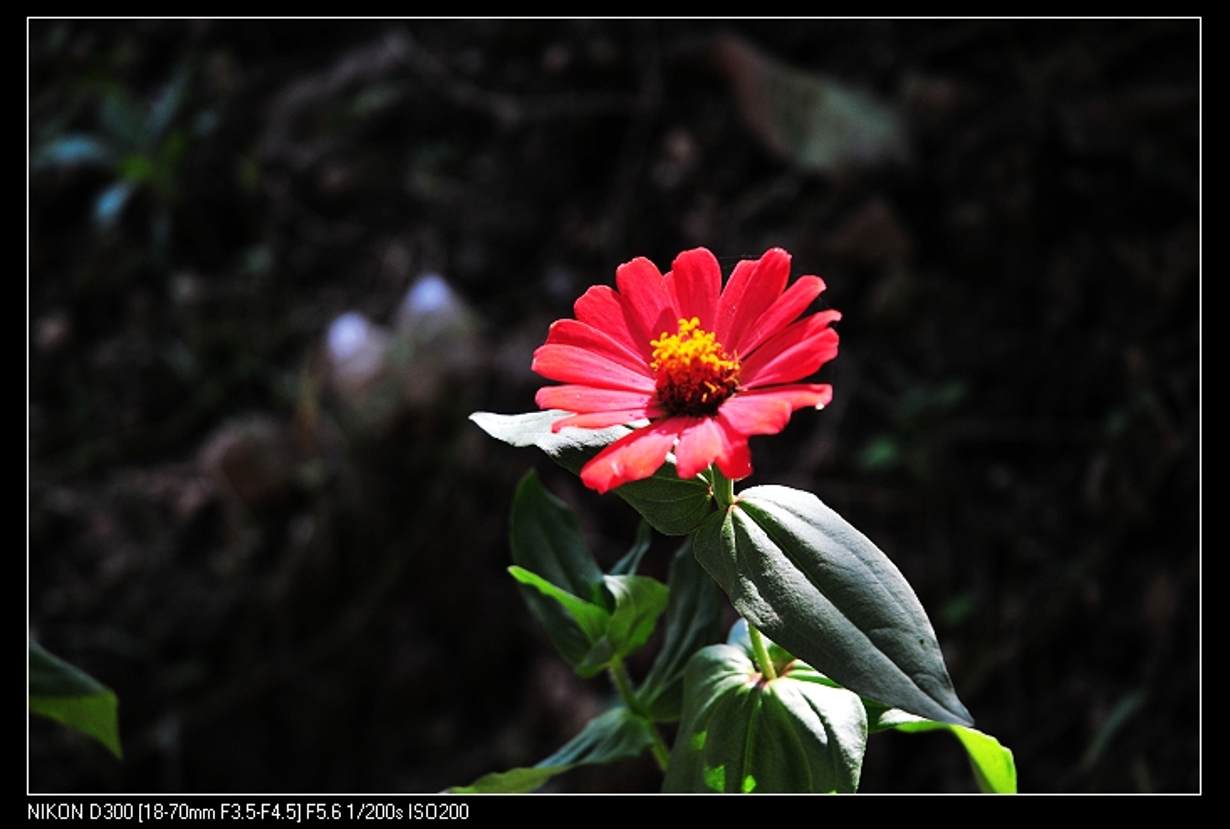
Operator: Along the viewing direction, how far away is the pink petal near (x=589, y=370)?
Robot: 32.6 centimeters.
Operator: how far away is the green leaf near (x=829, y=598) from the camera in this shot
Robot: 29.7 centimeters.
Operator: Which object lies further away from the lens, point (x=744, y=522) or point (x=541, y=542)?
Robot: Point (x=541, y=542).
